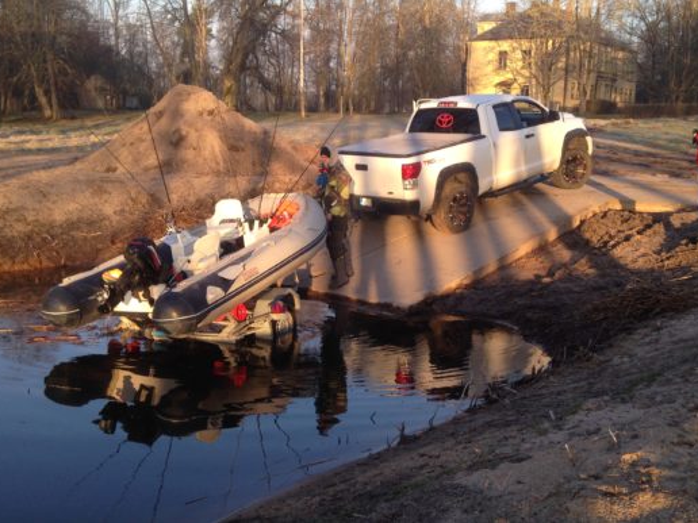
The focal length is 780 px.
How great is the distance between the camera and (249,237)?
9589 millimetres

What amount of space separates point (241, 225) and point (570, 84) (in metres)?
65.7

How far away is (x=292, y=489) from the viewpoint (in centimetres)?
539

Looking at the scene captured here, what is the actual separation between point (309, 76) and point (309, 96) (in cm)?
416

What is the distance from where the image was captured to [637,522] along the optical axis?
12.0 feet

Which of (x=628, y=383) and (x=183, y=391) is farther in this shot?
(x=183, y=391)

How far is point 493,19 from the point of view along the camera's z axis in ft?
247

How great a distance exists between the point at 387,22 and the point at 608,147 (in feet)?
128

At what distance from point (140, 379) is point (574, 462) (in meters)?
4.98

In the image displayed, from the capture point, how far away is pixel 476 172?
1205cm

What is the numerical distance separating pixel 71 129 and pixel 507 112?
3011 centimetres

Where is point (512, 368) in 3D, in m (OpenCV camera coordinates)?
(1.64, 1.07, 7.82)

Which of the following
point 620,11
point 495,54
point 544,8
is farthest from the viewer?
point 495,54

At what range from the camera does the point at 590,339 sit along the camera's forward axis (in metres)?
7.95

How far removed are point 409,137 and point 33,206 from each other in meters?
6.95

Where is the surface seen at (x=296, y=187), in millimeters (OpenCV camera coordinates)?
(-1098, -1569, 16448)

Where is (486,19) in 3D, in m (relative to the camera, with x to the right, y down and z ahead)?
(13.77, -24.27, 78.01)

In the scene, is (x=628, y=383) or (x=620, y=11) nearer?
(x=628, y=383)

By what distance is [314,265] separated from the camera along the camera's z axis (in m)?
11.7

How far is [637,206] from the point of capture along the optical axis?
12811mm

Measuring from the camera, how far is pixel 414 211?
1142cm

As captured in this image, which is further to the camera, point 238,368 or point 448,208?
point 448,208

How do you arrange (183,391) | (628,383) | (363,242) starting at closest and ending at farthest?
(628,383)
(183,391)
(363,242)
